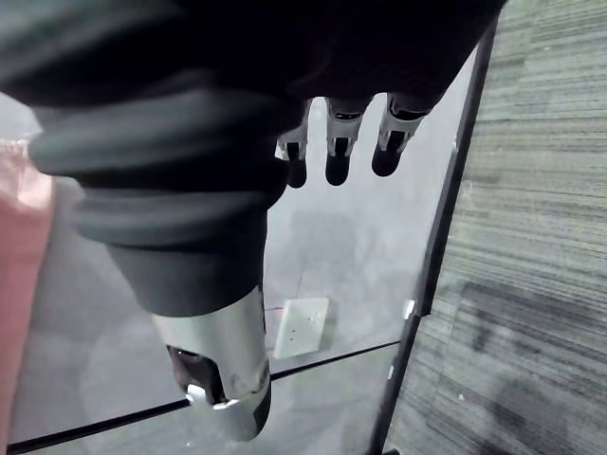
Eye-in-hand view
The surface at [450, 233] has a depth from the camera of 654mm.
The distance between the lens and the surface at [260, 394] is 79mm.
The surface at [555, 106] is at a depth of 537mm.
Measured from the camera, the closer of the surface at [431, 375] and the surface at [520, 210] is the surface at [520, 210].
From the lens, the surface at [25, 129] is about 191mm away.
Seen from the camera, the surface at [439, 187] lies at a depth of 654mm.
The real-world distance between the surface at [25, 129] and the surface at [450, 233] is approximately 711mm.
